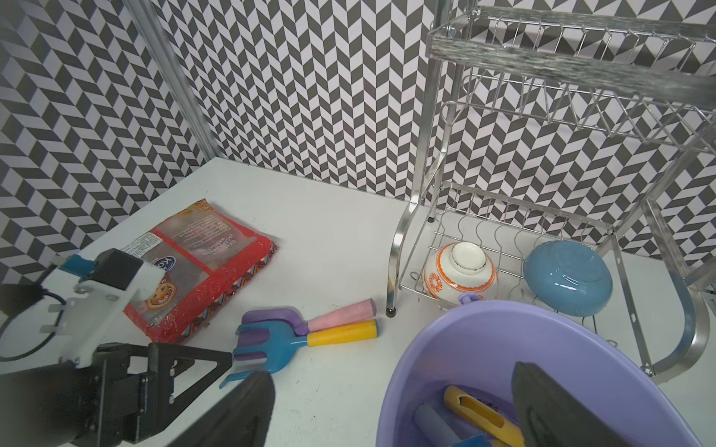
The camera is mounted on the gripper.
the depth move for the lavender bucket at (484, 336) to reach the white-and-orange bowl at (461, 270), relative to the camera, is farther
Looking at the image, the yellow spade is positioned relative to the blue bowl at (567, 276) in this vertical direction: down.
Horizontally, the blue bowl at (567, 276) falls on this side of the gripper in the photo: right
